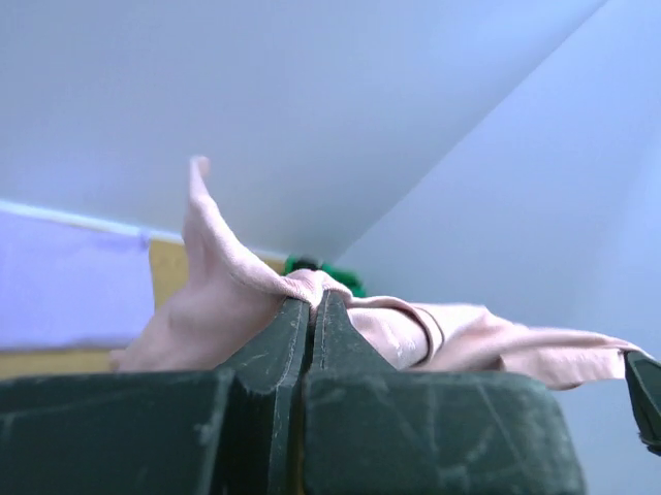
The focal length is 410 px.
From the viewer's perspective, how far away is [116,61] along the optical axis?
55.4 cm

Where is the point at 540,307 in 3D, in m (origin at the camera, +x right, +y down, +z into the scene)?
(0.408, 0.107, 0.790)

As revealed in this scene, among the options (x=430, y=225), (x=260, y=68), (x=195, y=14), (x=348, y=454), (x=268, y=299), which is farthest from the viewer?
(x=430, y=225)

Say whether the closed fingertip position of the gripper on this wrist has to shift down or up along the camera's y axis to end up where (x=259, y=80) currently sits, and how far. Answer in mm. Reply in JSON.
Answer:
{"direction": "up", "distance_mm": 296}

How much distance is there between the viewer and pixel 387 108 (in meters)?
0.796

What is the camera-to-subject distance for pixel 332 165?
0.871 metres

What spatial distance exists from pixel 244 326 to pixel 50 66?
1.892 ft

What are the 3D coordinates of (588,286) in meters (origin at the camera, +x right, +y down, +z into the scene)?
(0.469, 0.060, 0.737)

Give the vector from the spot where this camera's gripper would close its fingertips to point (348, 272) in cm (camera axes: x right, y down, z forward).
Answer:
(4.8, 3.8, 97.4)

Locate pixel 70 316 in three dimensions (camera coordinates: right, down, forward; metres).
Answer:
(-0.396, 0.095, 0.603)

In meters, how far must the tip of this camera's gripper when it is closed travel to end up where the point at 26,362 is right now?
0.589

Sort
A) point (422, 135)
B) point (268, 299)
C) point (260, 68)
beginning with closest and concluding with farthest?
point (268, 299)
point (260, 68)
point (422, 135)

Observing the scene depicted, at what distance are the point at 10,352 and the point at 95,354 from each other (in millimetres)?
104

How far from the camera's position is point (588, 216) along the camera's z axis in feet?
2.465

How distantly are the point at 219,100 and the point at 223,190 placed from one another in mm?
209

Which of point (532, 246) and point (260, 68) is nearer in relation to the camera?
point (260, 68)

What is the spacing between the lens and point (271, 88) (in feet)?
2.199

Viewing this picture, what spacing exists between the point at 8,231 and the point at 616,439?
1032 millimetres

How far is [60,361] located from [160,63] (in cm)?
45.3

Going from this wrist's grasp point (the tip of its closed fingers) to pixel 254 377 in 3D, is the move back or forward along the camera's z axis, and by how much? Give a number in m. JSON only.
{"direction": "back", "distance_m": 0.077}

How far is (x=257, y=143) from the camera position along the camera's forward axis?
75.6 cm

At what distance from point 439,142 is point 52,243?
2.612 feet

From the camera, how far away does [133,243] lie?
0.741 meters

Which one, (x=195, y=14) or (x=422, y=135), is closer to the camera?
(x=195, y=14)

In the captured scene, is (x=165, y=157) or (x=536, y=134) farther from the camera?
(x=536, y=134)

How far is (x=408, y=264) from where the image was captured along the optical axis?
1026mm

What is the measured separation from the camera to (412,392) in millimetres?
33
